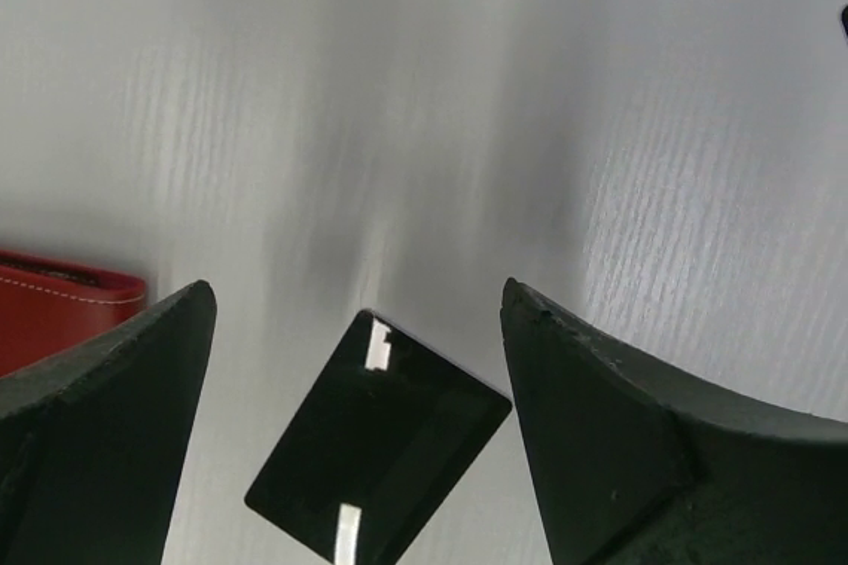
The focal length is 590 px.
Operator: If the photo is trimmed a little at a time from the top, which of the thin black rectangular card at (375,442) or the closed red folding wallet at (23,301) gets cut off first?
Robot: the closed red folding wallet
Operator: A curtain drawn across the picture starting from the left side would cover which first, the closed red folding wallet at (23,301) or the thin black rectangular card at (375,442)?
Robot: the closed red folding wallet
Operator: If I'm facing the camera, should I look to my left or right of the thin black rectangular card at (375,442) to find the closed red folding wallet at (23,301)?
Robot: right
